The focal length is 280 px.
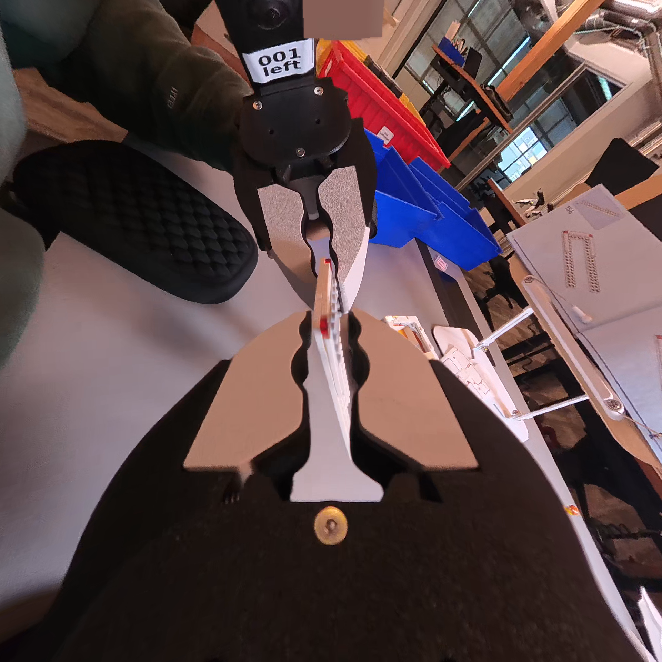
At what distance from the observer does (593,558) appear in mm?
430

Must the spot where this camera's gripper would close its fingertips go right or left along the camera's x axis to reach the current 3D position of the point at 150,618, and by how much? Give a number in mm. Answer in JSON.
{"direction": "left", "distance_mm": 25}

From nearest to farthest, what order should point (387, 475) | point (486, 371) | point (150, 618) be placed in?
point (150, 618), point (387, 475), point (486, 371)

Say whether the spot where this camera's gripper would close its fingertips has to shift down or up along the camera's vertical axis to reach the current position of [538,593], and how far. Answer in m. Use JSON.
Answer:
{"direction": "down", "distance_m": 0.048}

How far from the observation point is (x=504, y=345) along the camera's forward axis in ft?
9.66

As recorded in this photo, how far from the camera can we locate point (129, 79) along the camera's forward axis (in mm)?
240

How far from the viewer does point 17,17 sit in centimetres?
19.7

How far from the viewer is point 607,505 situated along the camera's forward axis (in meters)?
2.27

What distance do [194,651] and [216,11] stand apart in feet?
3.14

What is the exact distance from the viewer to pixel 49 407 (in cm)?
16.2

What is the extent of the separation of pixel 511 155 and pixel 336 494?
6.57 metres

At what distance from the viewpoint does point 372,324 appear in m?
0.11

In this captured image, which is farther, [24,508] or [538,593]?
[24,508]

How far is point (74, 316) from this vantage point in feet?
0.63

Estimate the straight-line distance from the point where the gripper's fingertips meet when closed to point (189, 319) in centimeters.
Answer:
15.6

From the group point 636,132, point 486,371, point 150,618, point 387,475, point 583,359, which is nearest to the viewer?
point 150,618

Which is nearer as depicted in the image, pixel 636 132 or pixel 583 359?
pixel 583 359

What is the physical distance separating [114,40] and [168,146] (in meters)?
0.08

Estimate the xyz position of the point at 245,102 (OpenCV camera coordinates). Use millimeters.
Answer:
(-56, -149, 181)

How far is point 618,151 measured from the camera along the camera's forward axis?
150.0 centimetres

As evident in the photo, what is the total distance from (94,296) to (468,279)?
353.9 centimetres

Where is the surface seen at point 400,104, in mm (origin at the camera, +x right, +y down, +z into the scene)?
(226, -741, 910)

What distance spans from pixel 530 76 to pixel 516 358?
3589mm

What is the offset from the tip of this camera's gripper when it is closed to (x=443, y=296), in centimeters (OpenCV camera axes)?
(24.9, -6.8, 47.2)

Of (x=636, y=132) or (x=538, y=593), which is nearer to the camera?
(x=538, y=593)

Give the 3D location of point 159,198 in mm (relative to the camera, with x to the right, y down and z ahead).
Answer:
(-163, -125, 264)

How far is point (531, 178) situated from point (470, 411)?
5758 mm
